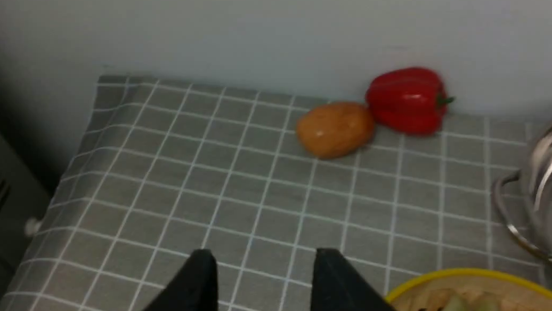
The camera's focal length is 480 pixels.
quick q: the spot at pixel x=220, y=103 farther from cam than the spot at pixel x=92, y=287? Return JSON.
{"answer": true}

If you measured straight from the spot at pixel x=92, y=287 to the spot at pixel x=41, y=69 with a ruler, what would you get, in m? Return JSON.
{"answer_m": 0.395}

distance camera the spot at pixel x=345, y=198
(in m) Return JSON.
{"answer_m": 0.534}

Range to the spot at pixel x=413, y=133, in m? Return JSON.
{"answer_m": 0.573}

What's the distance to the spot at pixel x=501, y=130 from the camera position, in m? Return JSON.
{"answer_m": 0.588}

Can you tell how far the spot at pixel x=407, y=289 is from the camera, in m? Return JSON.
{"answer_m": 0.404}

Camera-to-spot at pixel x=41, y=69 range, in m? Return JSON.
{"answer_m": 0.717}

